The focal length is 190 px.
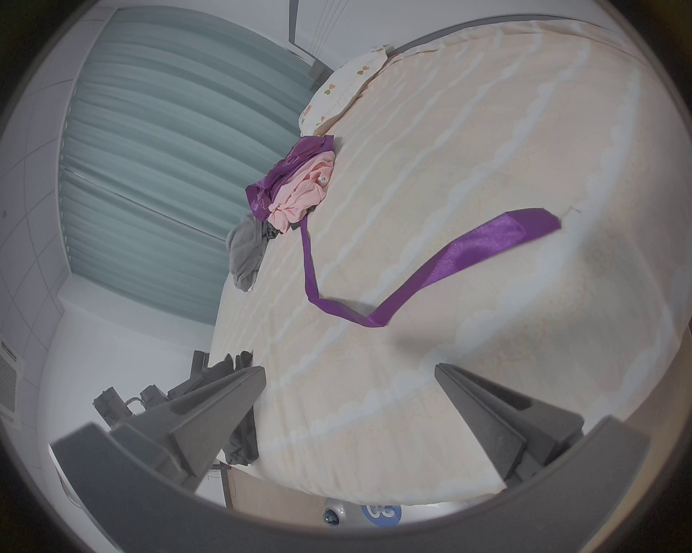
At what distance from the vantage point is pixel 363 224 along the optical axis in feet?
0.68

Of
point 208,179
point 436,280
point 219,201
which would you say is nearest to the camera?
point 436,280

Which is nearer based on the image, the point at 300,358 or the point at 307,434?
the point at 307,434

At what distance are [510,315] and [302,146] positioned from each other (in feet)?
1.33

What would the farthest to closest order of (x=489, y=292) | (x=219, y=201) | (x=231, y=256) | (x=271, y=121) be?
(x=219, y=201)
(x=271, y=121)
(x=231, y=256)
(x=489, y=292)

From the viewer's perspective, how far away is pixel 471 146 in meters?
0.12

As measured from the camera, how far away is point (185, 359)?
2088mm

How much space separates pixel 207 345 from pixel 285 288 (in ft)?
9.43

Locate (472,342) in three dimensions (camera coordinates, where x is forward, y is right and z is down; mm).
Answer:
(86, 69, 35)

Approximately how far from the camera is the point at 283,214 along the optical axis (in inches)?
16.47

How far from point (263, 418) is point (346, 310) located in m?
0.25

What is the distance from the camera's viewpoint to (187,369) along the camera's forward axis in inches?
79.89

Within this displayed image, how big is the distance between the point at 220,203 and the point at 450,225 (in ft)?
6.12

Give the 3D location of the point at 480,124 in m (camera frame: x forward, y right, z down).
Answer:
(0.117, 0.124, -0.140)

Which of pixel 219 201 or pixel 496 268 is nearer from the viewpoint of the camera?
pixel 496 268

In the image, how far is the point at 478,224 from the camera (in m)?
0.10

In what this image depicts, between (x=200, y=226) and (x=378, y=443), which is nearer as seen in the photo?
(x=378, y=443)

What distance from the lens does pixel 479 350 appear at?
8.2 cm

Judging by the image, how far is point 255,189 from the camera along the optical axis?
1.356 ft

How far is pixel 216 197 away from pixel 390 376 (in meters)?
1.87

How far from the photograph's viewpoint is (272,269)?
43.0cm

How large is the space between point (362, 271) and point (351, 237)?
2.22 inches

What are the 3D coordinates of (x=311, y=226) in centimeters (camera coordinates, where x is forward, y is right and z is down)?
(33.0, -6.2, -9.2)
